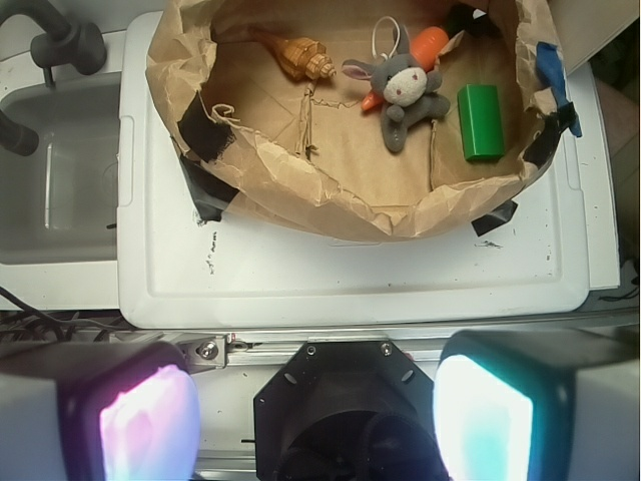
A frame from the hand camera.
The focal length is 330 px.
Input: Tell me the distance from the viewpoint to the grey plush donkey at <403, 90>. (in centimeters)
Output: approximately 23.4 centimeters
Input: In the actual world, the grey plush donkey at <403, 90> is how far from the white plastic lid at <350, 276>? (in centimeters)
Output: approximately 14.7 centimeters
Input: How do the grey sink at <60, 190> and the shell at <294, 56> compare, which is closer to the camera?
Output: the shell
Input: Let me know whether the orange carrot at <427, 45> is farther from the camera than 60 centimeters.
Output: no
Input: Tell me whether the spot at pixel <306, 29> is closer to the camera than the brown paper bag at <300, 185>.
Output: no
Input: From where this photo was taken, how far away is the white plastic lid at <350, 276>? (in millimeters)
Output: approximately 275 millimeters
